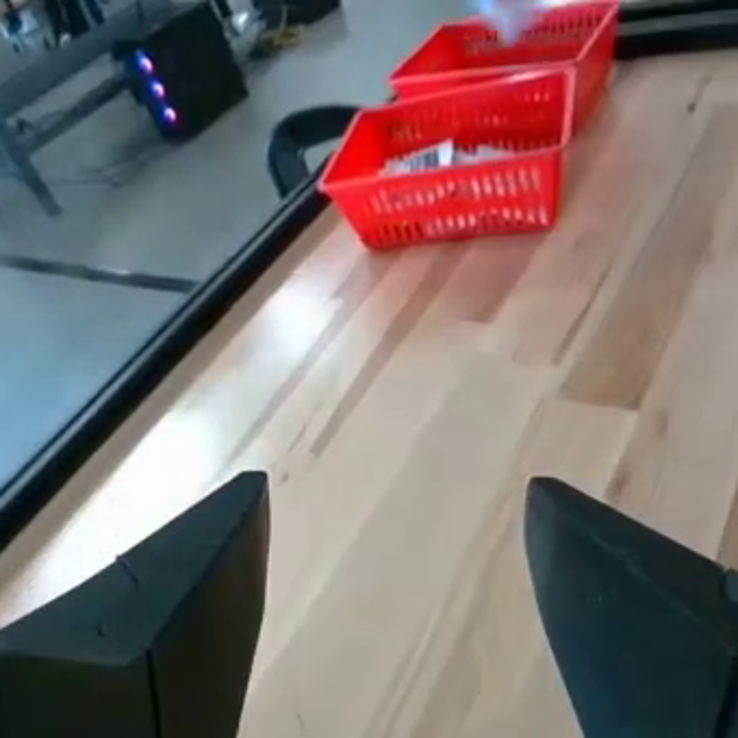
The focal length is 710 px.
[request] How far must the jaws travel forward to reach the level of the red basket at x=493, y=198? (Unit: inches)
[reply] 13.3 in.
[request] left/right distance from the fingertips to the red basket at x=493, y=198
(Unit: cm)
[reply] Right by 7.7 cm.
